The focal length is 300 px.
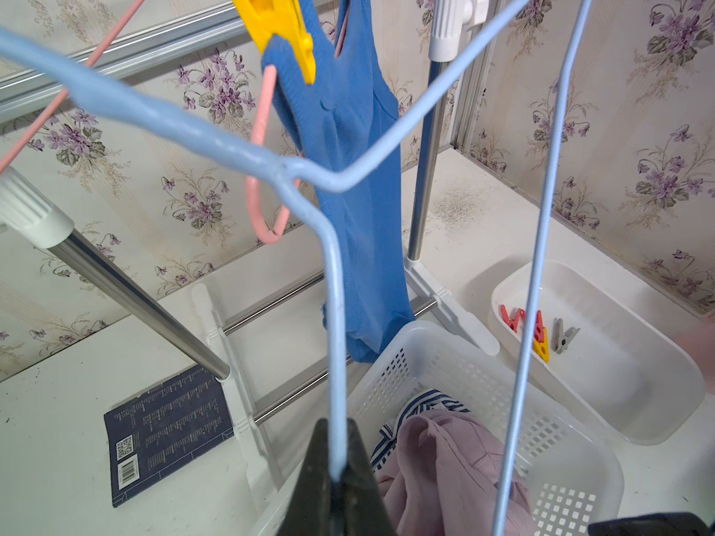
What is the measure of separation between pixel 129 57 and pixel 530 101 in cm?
72.7

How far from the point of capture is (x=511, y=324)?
522mm

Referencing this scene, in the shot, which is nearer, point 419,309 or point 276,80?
point 276,80

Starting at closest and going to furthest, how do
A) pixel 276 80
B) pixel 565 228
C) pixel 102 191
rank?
pixel 276 80, pixel 102 191, pixel 565 228

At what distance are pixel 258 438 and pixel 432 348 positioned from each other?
275mm

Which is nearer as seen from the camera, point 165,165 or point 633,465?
point 633,465

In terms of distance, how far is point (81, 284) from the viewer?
1.711 feet

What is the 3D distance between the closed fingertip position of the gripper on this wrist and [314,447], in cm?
1.7

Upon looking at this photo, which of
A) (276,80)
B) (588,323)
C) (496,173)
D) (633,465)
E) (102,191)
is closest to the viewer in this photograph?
(276,80)

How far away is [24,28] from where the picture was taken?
1.027ft

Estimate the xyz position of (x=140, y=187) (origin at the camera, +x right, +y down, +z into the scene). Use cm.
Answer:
(-37.1, -12.8, 48.5)

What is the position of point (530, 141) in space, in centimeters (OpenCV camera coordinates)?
(38.8, -26.8, 70.7)

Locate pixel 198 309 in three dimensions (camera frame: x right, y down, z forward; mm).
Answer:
(-294, 71, 533)

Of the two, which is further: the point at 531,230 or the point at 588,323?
the point at 531,230

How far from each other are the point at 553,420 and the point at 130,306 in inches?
18.46

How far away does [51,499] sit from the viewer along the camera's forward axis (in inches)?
16.41

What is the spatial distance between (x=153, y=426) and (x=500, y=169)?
91.1cm

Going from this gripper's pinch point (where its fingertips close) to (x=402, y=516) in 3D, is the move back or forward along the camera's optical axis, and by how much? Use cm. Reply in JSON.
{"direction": "forward", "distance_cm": 22.8}

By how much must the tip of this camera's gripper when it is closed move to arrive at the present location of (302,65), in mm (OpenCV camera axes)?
(-19, -137, 41)

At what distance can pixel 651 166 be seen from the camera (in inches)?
21.73

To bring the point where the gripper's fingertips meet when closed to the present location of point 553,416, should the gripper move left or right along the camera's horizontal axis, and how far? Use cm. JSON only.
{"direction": "right", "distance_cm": 22.8}

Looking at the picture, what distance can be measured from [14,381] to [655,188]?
120.5cm

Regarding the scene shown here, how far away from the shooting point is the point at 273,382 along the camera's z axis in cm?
49.5

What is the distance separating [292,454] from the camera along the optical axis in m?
0.44

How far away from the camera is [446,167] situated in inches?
30.38

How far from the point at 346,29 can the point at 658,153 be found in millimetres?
600

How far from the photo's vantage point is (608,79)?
54.3 centimetres
